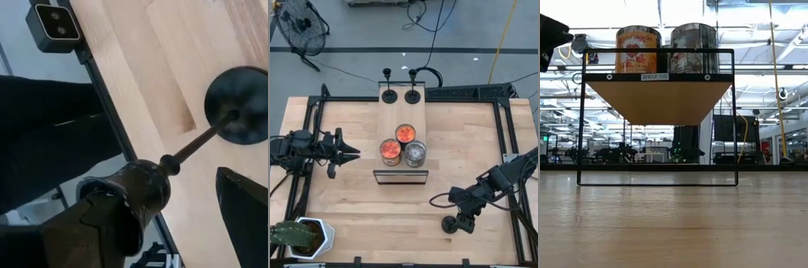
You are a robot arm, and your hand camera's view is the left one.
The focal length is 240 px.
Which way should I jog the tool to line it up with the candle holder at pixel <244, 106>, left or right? Right.
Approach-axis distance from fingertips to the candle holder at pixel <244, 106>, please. ~10.2 centimetres.
